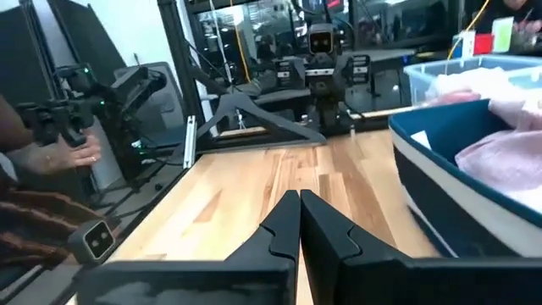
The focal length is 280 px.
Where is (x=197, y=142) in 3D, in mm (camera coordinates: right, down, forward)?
(-225, -29, 782)

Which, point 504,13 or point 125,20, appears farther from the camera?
point 125,20

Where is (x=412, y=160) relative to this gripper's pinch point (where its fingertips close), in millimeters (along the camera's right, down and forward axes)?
(145, -10, 206)

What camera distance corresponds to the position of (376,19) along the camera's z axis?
11.061 ft

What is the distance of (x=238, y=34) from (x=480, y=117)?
11.687 feet

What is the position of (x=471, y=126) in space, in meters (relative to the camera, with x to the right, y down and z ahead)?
(0.275, -0.037, 0.385)

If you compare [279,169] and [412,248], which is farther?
[279,169]

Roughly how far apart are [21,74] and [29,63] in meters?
0.105

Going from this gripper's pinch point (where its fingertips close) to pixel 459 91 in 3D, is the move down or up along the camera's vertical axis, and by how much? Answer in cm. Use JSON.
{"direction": "up", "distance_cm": 13.7}

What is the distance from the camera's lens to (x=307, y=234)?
8.6 centimetres

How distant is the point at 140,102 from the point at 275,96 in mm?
490

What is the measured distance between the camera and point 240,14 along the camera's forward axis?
136.95 inches

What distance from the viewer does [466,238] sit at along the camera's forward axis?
0.238 metres

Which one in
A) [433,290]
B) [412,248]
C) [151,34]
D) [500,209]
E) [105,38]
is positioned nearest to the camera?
[433,290]

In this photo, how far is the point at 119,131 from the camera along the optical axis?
79.9 centimetres

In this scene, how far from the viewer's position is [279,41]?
137.86 inches

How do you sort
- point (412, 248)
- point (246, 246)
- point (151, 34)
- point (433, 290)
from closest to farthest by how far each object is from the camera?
point (433, 290) → point (246, 246) → point (412, 248) → point (151, 34)

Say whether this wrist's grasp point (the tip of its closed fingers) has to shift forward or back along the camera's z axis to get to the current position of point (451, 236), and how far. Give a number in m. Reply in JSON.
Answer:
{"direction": "forward", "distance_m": 0.157}

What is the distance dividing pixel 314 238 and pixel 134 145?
0.883 m

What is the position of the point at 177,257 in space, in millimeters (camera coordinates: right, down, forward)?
(-137, 144, 377)

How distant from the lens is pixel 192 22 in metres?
3.527

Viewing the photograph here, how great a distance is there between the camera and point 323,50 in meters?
0.534

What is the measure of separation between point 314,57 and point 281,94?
55.9 cm

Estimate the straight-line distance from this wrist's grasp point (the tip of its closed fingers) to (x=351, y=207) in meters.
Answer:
0.335

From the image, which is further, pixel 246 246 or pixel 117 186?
pixel 117 186

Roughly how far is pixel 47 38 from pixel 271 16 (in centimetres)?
232.6

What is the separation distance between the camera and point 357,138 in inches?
27.28
